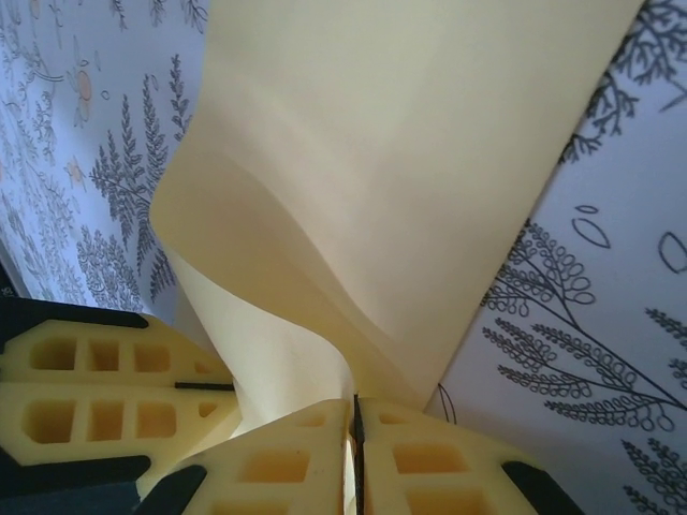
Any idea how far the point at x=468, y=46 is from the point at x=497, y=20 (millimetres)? 5 millimetres.
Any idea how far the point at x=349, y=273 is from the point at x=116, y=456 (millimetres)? 70 millimetres.
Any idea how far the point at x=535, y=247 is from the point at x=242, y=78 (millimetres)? 80 millimetres.
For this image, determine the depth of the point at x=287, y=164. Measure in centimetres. 10.0 centimetres.
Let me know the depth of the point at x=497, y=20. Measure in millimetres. 64 millimetres.
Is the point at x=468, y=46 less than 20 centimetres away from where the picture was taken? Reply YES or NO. YES.
